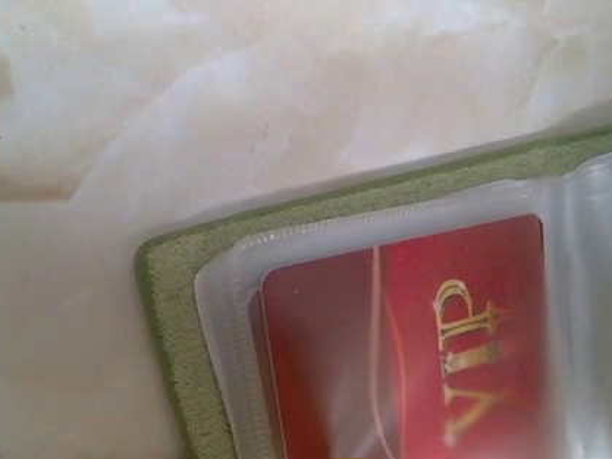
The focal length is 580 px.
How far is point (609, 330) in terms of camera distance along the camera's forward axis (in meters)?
0.121

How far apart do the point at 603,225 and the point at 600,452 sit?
0.047 metres

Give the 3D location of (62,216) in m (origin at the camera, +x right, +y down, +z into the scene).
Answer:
(-0.034, -0.002, 0.078)

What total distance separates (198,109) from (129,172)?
0.014 metres

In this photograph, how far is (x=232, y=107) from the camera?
0.088 metres

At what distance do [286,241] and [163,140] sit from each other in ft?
0.080

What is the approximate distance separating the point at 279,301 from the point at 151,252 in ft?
0.070

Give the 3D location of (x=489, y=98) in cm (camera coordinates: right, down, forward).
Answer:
(3.3, -2.4, 11.0)

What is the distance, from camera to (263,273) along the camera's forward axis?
90 mm

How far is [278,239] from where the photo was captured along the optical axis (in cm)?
9.2

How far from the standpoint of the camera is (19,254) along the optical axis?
7.6cm

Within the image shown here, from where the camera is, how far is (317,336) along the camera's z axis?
9.3 cm

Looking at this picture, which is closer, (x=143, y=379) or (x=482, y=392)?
(x=143, y=379)

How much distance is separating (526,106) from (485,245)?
2.9cm

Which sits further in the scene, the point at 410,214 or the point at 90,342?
the point at 410,214

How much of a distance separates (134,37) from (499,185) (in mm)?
69

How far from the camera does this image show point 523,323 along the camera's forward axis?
0.110 meters

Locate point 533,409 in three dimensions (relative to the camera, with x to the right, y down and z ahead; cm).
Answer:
(4.4, 3.5, 11.2)

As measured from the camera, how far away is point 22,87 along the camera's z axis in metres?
0.075

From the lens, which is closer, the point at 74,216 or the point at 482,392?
the point at 74,216

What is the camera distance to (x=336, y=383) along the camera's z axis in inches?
3.71
